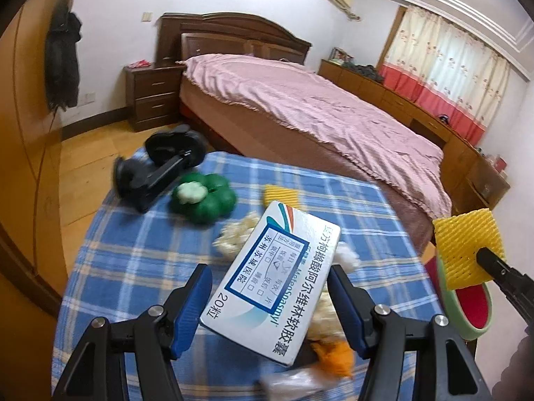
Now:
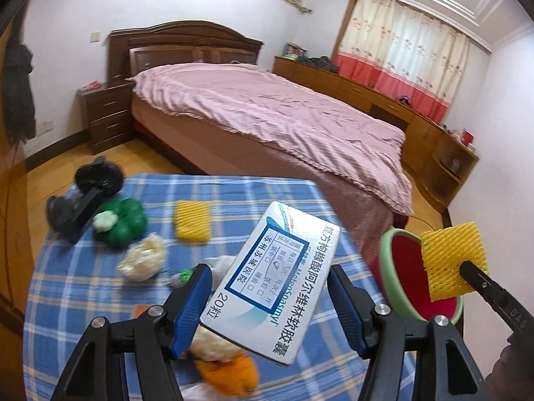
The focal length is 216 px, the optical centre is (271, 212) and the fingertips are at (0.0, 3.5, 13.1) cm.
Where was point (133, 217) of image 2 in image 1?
[222, 193]
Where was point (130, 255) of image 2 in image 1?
[228, 231]
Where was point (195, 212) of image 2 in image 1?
[284, 198]
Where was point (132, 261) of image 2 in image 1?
[231, 238]
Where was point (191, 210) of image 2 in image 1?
[281, 195]
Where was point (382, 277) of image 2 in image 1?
[440, 285]
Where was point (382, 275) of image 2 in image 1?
[440, 284]
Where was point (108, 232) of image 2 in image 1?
[196, 204]
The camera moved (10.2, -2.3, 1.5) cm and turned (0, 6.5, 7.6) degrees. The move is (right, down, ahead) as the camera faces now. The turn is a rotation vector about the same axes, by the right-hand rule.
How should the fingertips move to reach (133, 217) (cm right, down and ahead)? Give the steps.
Same point in image 1: (222, 193)
Lens distortion: too large to triangulate
Estimated depth ≈ 27.7 cm
Right of the camera ≈ -20.7 cm
Down from the camera ≈ 0.8 cm
From the fingertips = (right, down, depth) − fingertips = (-20.7, 0.8, 27.7) − (0.0, 3.5, 13.1) = (-20.7, -2.7, 14.6) cm
Between the fingers? no
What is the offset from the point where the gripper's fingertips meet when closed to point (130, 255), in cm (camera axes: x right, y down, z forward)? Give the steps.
Same point in image 1: (228, 231)
Lens distortion: too large to triangulate
Estimated depth ≈ 21.6 cm
Right of the camera ≈ -17.0 cm
Down from the camera ≈ 5.2 cm
From the fingertips = (right, down, depth) − fingertips = (-17.0, 5.2, 21.6) − (0.0, 3.5, 13.1) = (-17.0, 1.7, 8.5) cm
Between the fingers? no
